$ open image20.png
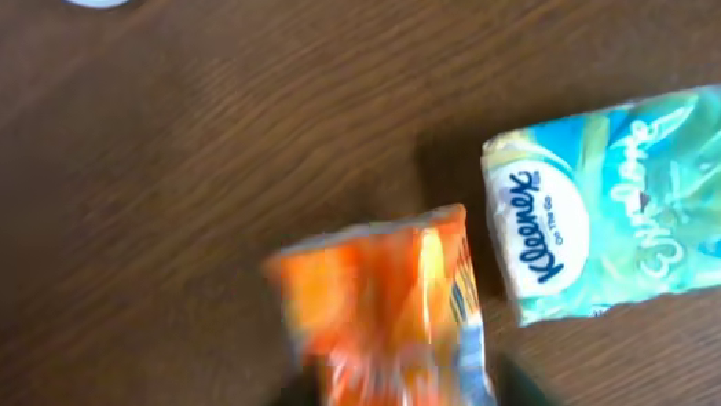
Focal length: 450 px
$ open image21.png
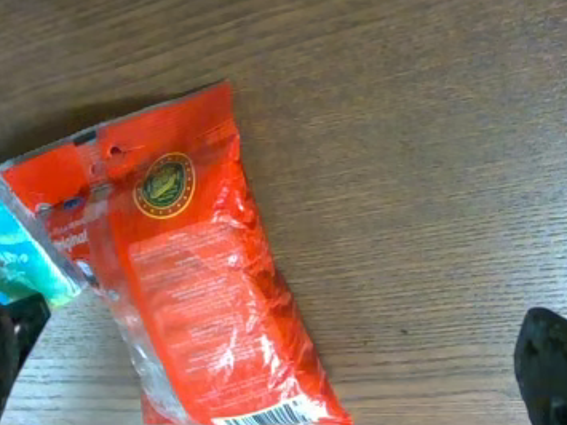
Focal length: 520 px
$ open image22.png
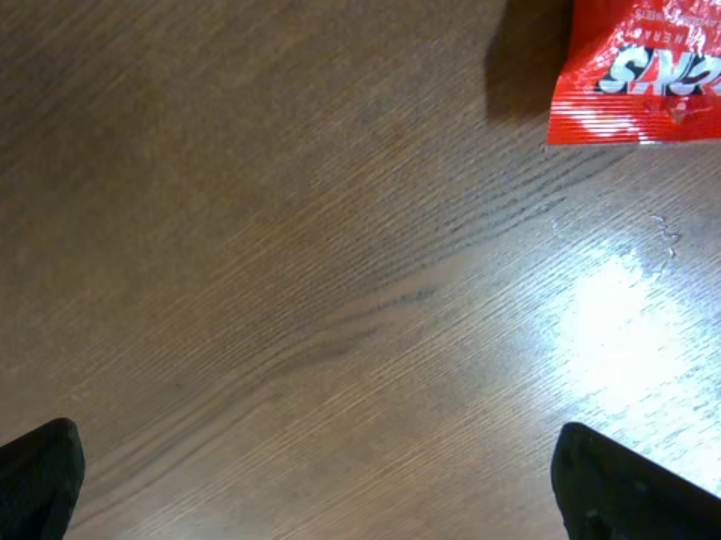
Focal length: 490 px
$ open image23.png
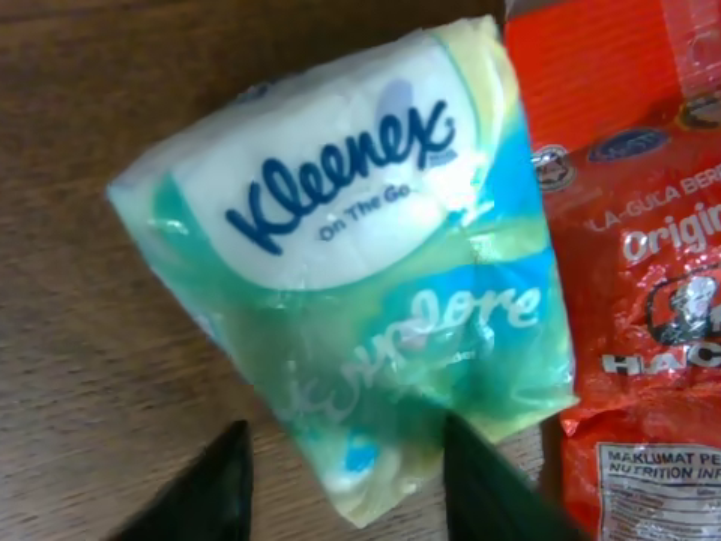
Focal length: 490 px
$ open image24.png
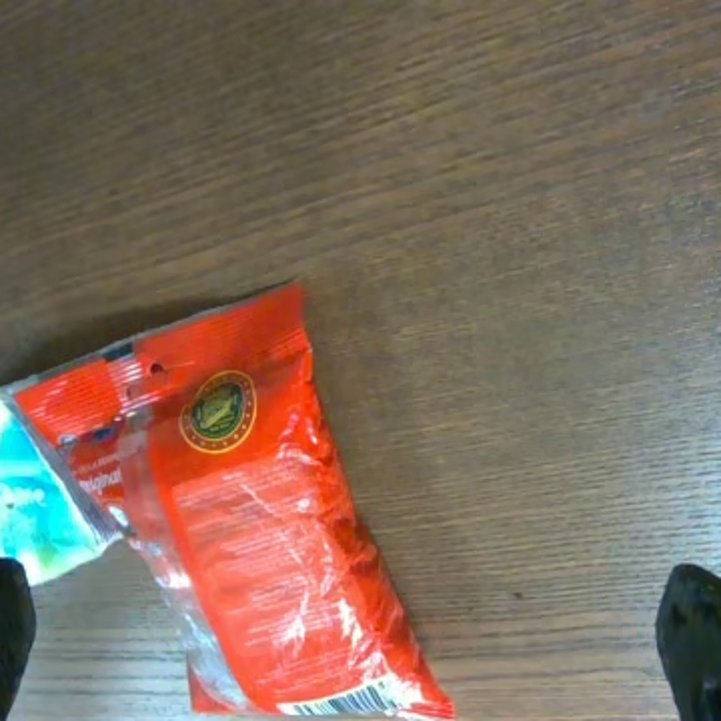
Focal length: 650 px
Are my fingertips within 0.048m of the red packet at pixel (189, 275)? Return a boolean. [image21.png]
false

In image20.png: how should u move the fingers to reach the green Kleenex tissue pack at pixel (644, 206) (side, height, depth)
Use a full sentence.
For the tool tip to get to the green Kleenex tissue pack at pixel (644, 206), move it 0.063m right, 0.022m up and 0.039m forward.

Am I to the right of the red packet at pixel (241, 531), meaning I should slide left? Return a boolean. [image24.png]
true

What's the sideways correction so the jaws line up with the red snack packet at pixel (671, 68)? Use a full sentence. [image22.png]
With respect to the gripper tips, the lateral displacement of the red snack packet at pixel (671, 68) is 0.144m right.

